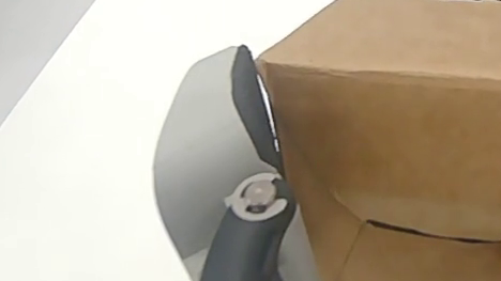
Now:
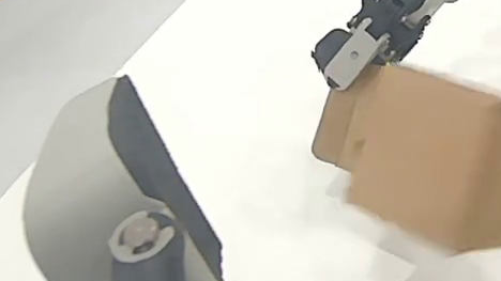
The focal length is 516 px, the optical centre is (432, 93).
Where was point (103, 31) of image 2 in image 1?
[37, 13]
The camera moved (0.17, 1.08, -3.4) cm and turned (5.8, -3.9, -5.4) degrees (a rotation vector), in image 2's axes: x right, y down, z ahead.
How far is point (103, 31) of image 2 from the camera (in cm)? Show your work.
In image 1: (37, 13)
Lens distortion: too large to triangulate
Depth ≈ 170.8 cm
